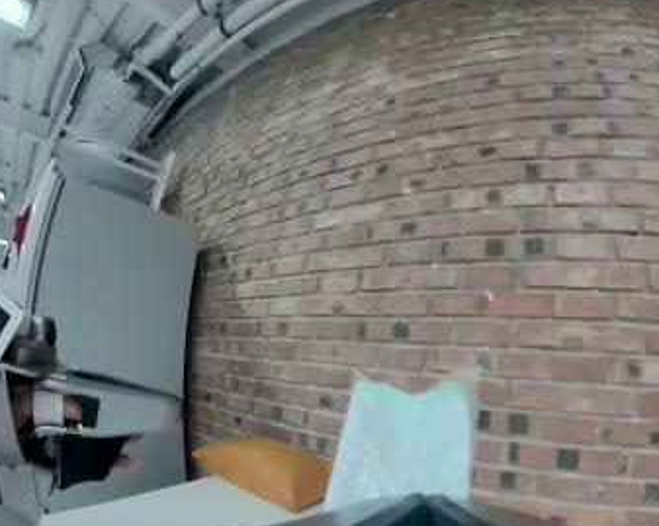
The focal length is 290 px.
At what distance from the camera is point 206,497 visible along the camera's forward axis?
0.552 m

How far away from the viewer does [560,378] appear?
38.6cm

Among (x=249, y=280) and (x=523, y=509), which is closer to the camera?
(x=523, y=509)

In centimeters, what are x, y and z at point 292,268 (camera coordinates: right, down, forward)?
(-10.6, 1.6, 88.0)

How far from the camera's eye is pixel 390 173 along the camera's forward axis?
2.531 ft

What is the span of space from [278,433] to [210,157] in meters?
1.281

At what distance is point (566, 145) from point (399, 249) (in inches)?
17.58

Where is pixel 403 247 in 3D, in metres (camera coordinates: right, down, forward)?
(0.166, -0.040, 0.675)

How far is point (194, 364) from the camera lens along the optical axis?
110.0cm

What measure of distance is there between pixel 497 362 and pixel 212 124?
1772 mm

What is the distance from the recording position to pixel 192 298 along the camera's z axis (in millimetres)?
1211

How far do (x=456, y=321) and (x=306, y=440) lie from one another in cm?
49.9

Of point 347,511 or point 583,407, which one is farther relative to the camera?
point 583,407

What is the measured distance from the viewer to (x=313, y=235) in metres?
0.866

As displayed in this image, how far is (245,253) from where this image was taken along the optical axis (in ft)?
3.438

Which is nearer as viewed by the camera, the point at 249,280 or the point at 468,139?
the point at 468,139

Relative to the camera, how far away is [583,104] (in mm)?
521

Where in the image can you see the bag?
(407, 431)
